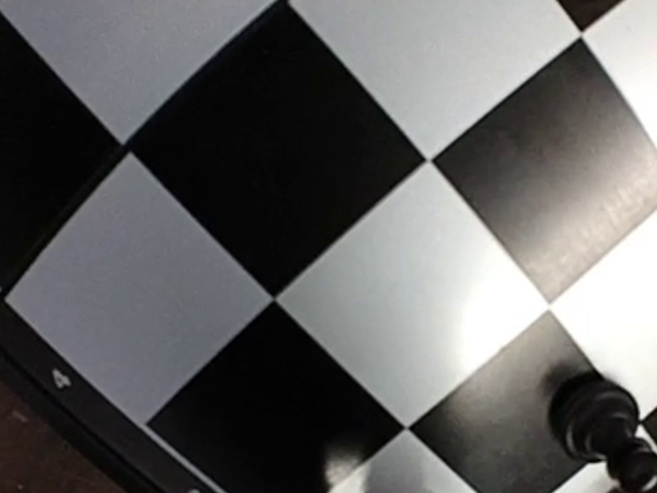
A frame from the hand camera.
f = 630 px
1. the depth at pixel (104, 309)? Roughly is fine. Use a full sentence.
Pixel (104, 309) appears at a camera distance of 0.10 m.
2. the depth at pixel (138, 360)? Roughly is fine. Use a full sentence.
Pixel (138, 360) appears at a camera distance of 0.10 m.
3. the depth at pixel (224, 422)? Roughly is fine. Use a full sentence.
Pixel (224, 422) appears at a camera distance of 0.10 m.
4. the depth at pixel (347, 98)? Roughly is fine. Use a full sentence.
Pixel (347, 98) appears at a camera distance of 0.09 m.
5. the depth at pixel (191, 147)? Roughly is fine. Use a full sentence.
Pixel (191, 147) appears at a camera distance of 0.09 m.
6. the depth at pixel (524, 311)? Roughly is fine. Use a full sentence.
Pixel (524, 311) appears at a camera distance of 0.10 m.
